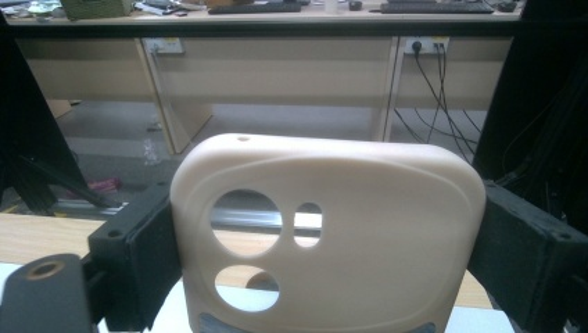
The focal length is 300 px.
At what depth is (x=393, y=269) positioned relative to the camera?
0.08 meters

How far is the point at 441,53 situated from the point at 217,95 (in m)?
1.06

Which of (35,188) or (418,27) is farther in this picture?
(35,188)

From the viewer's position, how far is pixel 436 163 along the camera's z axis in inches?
2.89

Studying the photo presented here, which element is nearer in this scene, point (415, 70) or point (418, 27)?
point (418, 27)

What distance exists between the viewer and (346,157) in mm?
73

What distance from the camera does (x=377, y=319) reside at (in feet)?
0.28

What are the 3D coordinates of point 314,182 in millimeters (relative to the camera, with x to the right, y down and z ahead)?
(5, 4, 74)

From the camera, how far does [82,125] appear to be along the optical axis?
212.7cm

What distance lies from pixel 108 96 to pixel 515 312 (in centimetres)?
190.7

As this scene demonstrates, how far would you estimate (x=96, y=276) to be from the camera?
6.2cm

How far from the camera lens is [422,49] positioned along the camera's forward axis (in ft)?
4.21

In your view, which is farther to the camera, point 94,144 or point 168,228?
point 94,144

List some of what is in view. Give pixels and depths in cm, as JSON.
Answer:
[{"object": "beige phone case", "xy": [326, 235], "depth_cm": 7.9}]

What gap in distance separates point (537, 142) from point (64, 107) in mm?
2884

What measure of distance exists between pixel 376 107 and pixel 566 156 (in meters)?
0.77

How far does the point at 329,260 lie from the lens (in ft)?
0.27

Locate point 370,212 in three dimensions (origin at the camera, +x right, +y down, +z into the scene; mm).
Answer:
(20, 12, 77)
